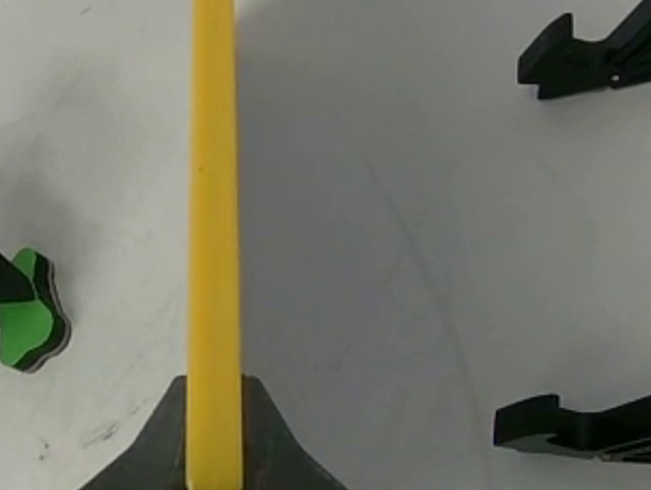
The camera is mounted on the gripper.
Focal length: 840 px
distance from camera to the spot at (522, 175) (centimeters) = 35.3
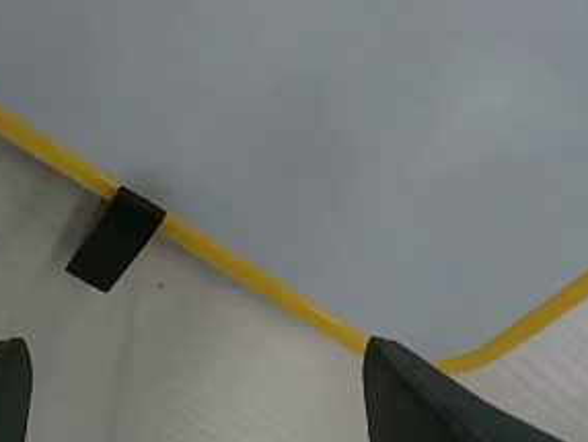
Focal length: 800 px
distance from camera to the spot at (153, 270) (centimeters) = 22.8
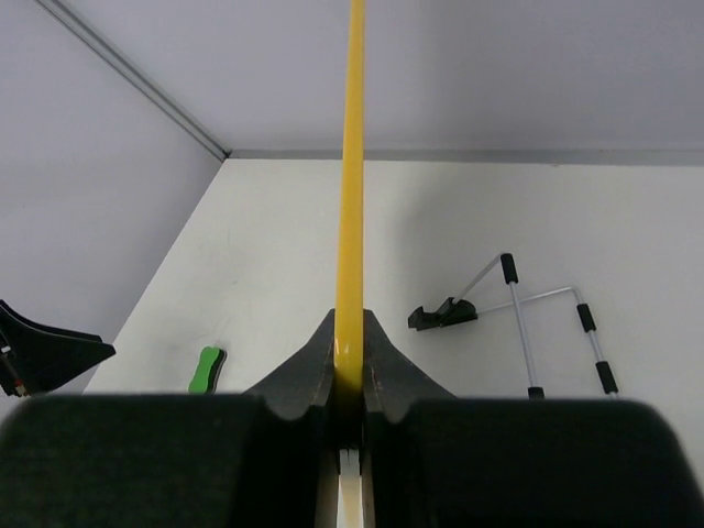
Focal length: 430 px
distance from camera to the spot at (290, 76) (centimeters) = 63.6
